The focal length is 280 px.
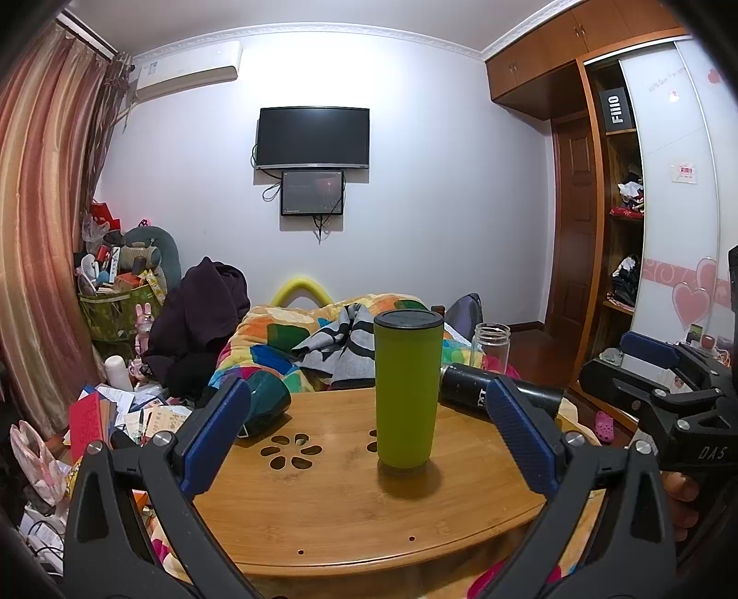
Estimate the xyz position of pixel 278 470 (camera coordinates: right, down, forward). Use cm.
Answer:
(-10.6, 20.1, 27.4)

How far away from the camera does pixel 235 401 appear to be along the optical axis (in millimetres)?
94

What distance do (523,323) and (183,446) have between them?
281.0cm

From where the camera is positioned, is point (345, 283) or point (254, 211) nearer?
point (254, 211)

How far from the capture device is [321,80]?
154.9 cm

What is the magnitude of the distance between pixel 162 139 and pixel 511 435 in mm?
2353

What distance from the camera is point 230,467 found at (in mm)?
266

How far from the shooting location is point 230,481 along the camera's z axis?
0.242m

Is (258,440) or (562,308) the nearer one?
(258,440)

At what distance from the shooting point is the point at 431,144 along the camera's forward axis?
1.832 metres

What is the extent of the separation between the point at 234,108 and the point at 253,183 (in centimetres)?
61.0

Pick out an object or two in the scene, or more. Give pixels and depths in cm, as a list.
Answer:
- dark teal cup (263, 401): 34.2 cm
- colourful quilt (286, 332): 93.5 cm
- tall green cup (406, 392): 24.5 cm
- round wooden table (332, 507): 22.6 cm

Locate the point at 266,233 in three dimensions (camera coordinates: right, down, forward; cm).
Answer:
(-67.9, -42.8, 175.8)

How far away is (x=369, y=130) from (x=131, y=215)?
1.826 m

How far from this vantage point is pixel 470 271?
7.042ft

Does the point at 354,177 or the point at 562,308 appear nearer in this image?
the point at 354,177

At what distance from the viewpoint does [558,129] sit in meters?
1.829

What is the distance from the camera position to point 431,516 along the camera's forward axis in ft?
0.687
